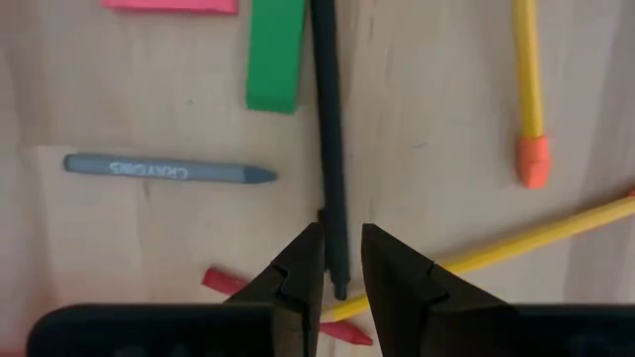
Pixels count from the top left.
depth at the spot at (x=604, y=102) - 139 mm
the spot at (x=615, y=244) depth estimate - 153 mm
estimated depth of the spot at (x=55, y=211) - 141 mm
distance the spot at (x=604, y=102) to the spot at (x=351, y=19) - 117 mm
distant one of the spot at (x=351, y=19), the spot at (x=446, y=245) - the spot at (x=446, y=245)
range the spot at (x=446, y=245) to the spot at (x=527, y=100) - 71 mm
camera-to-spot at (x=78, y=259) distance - 146 mm
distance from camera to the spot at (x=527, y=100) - 131 mm
